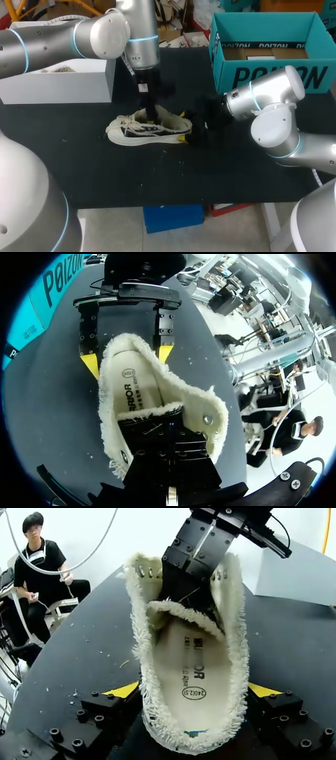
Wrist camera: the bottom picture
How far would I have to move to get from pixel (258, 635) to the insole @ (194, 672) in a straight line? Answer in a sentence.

The 3D distance between pixel (258, 635) and the insole @ (194, 672) comes to 0.125 m.

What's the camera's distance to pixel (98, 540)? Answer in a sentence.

Measured from the camera, pixel (98, 540) is 1.205 m away.

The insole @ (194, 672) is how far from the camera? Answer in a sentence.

The photo places the insole @ (194, 672) at a depth of 0.114 m.

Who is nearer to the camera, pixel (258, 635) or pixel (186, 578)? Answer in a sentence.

From the camera's viewpoint, the closer of pixel (258, 635) and pixel (186, 578) is pixel (186, 578).

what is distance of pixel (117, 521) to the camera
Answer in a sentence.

Pixel (117, 521) lies at roughly 1.115 m from the camera.

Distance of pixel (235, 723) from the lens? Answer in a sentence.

The z-distance from the camera to pixel (235, 723) is 0.070 m.

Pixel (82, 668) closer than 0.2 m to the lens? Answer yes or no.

yes

